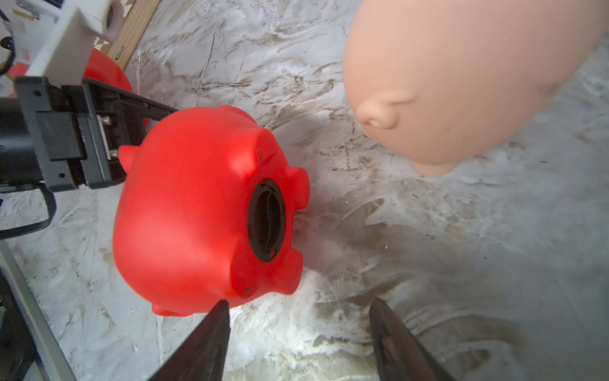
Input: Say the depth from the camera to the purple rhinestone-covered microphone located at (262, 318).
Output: Not visible.
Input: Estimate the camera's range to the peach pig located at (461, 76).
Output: 7.8 cm.
